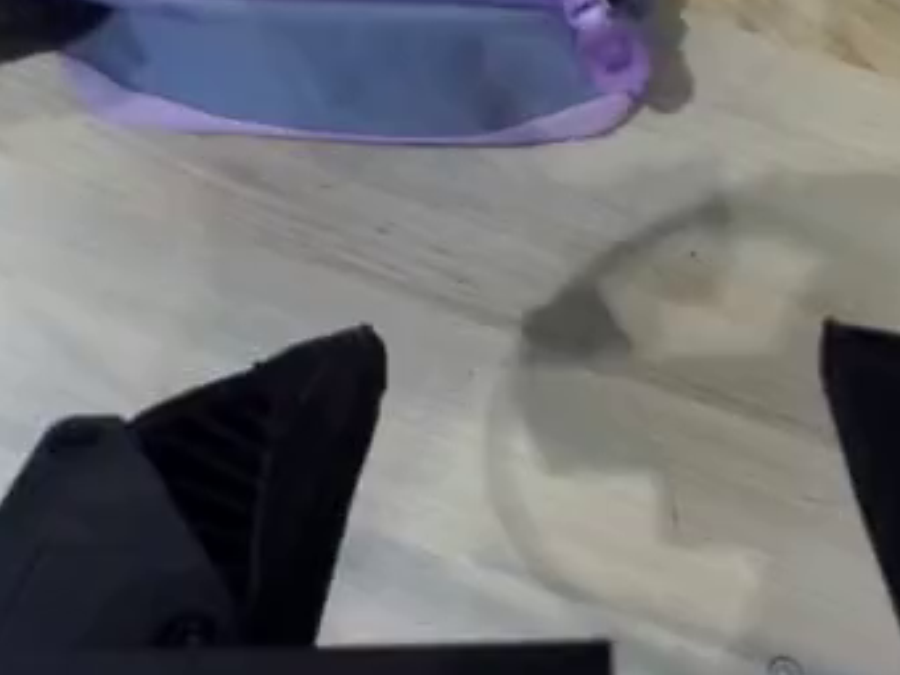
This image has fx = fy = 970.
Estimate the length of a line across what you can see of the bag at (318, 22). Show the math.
Physical span: about 17.1 cm
Edge pixels: (107, 22), (636, 22)
Span in the image = 636 - 107 = 529 px
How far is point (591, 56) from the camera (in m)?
0.293
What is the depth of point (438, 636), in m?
0.380
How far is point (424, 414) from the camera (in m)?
0.377
